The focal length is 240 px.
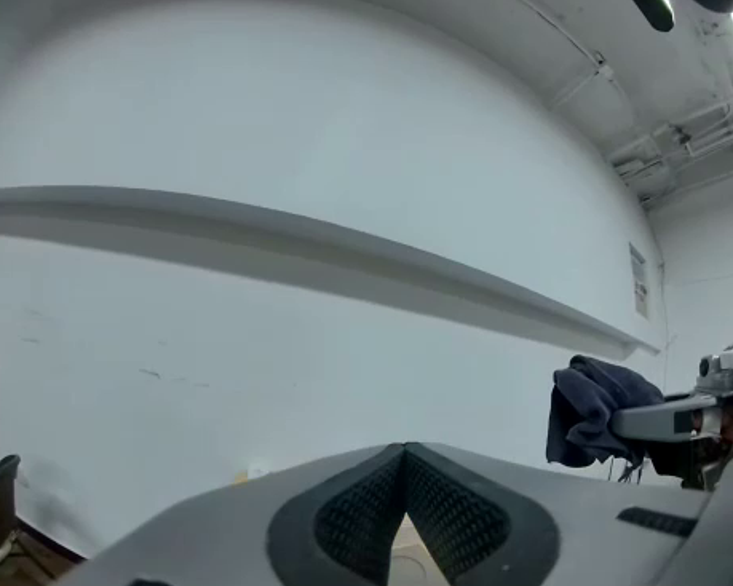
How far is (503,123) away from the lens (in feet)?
3.287

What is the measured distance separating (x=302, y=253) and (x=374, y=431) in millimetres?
629

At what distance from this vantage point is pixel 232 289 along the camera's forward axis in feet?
2.337

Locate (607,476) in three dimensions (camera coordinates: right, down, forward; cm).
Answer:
(175.2, 131.2, 92.1)

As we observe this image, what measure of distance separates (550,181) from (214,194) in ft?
4.721

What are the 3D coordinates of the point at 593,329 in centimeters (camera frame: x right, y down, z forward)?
(136.7, 18.1, 107.7)

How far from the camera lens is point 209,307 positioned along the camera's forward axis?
68.7cm

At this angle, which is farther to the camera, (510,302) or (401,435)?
(510,302)

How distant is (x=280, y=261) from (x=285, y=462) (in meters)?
0.628

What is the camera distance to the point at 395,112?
31.90 inches

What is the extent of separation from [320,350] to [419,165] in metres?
0.693

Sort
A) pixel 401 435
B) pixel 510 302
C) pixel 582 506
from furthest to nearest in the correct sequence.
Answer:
1. pixel 510 302
2. pixel 401 435
3. pixel 582 506

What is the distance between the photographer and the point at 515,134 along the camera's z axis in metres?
1.010

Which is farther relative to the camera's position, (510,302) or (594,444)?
(510,302)

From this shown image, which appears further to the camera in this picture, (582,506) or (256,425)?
(256,425)

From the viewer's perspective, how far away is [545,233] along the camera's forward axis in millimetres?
900

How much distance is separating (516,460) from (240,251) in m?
1.389

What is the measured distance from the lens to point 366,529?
6.4cm

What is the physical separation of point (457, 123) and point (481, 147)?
0.143 m

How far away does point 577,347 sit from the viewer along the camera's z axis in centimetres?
102.6

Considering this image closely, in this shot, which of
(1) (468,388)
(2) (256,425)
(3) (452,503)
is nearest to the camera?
(3) (452,503)

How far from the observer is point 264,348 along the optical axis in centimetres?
69.8

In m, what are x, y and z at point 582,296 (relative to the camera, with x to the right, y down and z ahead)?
(1.034, -0.019, 0.902)
